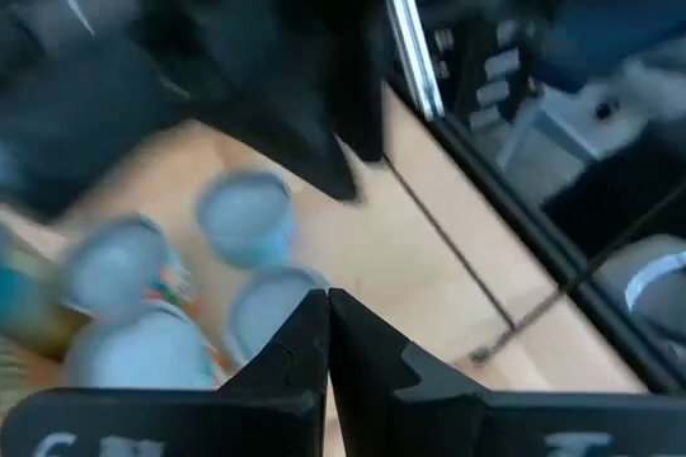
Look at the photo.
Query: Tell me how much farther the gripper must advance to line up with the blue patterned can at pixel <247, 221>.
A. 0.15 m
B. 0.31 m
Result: A. 0.15 m
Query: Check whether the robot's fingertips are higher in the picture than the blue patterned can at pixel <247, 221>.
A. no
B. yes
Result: A. no
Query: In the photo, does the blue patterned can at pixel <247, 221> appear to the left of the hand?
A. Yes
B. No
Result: A. Yes
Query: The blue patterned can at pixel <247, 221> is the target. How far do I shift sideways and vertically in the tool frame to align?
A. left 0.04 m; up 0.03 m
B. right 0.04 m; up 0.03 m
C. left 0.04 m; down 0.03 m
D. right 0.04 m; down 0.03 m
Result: C. left 0.04 m; down 0.03 m
